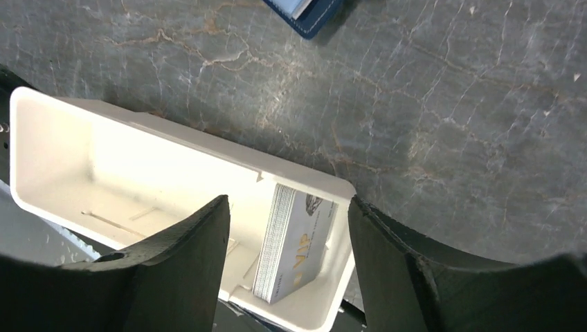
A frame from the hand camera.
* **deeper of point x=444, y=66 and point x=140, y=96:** Point x=140, y=96.
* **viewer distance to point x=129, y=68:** 26 centimetres.
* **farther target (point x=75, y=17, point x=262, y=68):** Point x=75, y=17.
